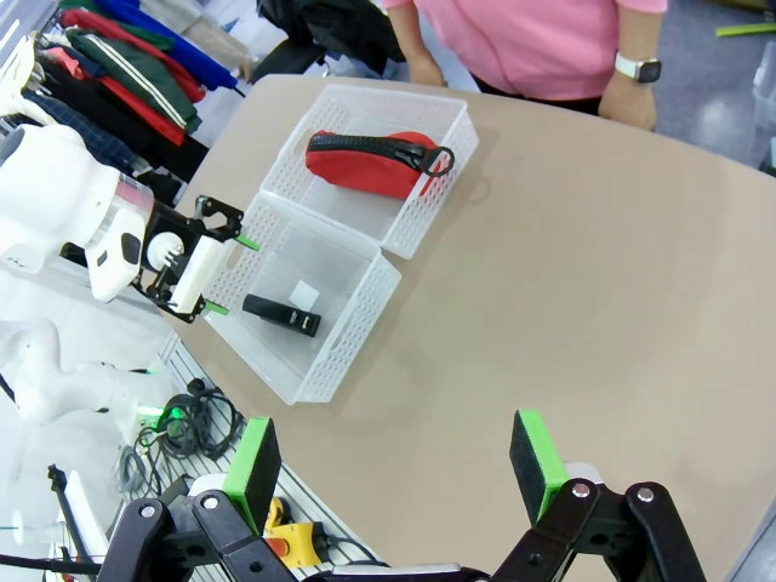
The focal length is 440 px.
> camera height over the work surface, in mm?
452 millimeters.
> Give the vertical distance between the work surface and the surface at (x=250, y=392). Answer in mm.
0 millimeters.
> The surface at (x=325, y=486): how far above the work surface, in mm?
0 millimeters.
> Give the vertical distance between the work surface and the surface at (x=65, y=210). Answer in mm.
370 millimeters.
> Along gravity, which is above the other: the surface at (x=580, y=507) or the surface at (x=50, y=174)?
The surface at (x=50, y=174).
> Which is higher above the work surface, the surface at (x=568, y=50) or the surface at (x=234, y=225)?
The surface at (x=234, y=225).
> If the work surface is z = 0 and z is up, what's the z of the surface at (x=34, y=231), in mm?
387 millimeters.
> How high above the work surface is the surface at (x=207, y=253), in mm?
244 millimeters.
